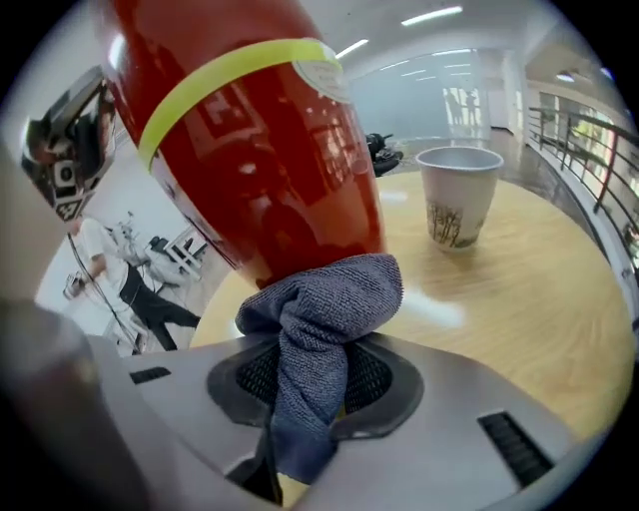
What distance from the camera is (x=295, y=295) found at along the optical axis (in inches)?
2.98

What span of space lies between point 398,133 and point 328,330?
550.8 centimetres

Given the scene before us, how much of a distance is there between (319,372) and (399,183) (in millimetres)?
361

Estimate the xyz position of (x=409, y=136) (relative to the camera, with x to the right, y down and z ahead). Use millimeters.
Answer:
(2695, -3383, 3296)

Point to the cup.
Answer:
(456, 195)

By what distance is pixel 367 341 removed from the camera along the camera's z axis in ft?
0.25

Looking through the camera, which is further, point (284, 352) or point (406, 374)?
point (284, 352)

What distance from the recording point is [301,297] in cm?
7.2

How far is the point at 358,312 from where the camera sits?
0.07 m

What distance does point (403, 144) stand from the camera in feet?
7.56

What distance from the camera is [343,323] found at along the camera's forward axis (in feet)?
0.23

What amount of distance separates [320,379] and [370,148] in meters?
1.56

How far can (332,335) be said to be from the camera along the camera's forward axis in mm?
72

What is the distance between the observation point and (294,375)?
6.8 cm

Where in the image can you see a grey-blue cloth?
[324,313]

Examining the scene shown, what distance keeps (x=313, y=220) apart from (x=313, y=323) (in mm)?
52

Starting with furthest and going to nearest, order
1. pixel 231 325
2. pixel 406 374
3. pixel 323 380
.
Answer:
1. pixel 231 325
2. pixel 323 380
3. pixel 406 374

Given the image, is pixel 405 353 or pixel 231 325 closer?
pixel 405 353

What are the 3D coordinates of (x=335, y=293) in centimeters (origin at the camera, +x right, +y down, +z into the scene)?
(0.9, 2.0, 7.1)
